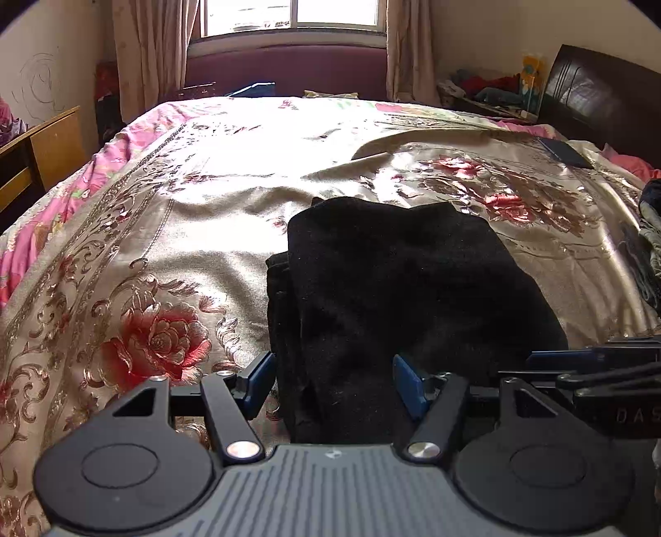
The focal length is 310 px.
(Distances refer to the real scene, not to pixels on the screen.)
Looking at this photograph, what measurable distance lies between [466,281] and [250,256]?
187 millimetres

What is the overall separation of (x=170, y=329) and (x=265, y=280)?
90 mm

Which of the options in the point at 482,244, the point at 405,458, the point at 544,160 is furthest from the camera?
the point at 544,160

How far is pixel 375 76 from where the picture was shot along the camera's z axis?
178.1 cm

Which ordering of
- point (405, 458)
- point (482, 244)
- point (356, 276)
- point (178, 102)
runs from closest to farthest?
1. point (405, 458)
2. point (356, 276)
3. point (482, 244)
4. point (178, 102)

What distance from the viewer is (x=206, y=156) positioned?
0.50 meters

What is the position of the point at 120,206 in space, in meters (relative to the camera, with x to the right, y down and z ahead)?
(-0.305, -0.114, 0.358)

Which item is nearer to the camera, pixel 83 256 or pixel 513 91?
pixel 83 256

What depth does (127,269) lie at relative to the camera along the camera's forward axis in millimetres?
257

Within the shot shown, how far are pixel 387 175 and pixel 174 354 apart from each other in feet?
1.31

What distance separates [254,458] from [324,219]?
0.18m

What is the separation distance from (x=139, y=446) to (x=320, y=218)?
0.19 metres

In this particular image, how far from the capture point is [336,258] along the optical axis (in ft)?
0.63

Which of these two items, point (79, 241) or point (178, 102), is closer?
point (79, 241)

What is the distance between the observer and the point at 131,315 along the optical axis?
0.716 feet

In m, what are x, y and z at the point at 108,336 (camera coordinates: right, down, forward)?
(-0.186, 0.042, 0.204)

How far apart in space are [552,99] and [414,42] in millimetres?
1008

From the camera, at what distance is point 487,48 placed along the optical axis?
1538mm

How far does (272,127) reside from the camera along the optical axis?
2.135 ft

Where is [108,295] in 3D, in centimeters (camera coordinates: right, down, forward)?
(-20.8, 0.9, 23.1)

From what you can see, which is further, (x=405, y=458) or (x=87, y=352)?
(x=87, y=352)

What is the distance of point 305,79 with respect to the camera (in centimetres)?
177.0

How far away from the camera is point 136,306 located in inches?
8.87
